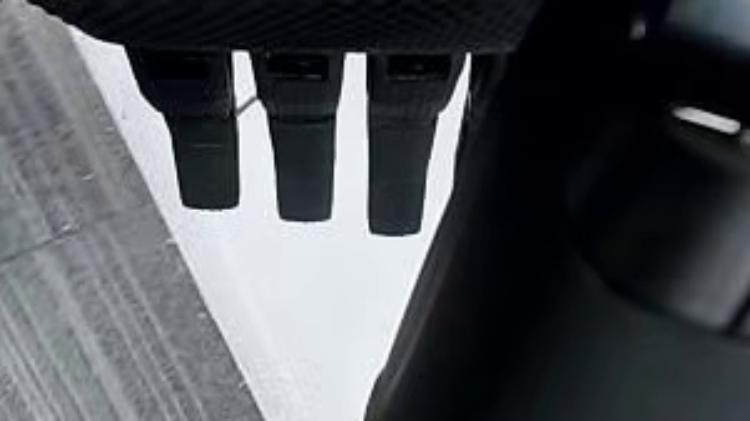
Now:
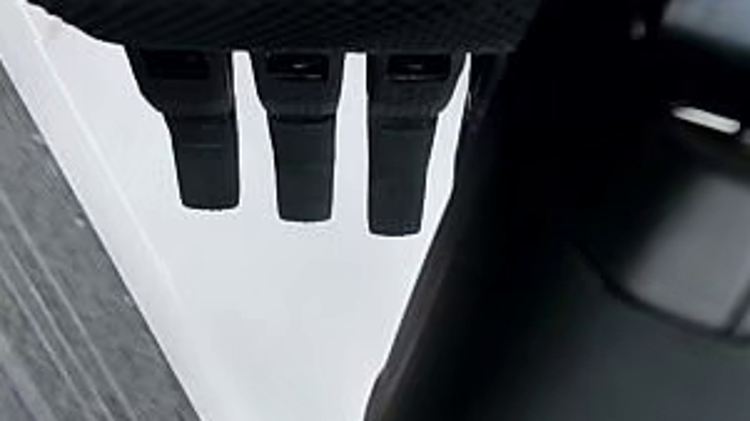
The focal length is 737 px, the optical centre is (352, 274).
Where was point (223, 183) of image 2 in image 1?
on the gripper
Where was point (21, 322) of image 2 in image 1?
[152, 406]
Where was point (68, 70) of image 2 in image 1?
hidden
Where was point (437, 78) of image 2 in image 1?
on the gripper
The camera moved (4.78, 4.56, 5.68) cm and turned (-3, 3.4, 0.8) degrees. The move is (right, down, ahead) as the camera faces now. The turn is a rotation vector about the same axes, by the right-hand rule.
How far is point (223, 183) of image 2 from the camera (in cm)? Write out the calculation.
In image 1: it moves with the camera, so can't triangulate
Depth by eye: about 16.7 cm
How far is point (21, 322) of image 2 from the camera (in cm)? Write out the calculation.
In image 1: (152, 406)
Lens distortion: small
Corrected for the turn = (152, 406) rotated by (3, -3.4, -0.8) degrees = (108, 372)
Shift in x = 108 - 21 = 87 px
Pixels from centre = 108 - 352 = -244 px
Depth = (focal length * move right - pixels from centre * move ahead) / shift = (737 * 4.78 - (-244) * 5.68) / 87 = (3522.86 - (-1385.92)) / 87 = 4908.78 / 87 = 56.4 cm
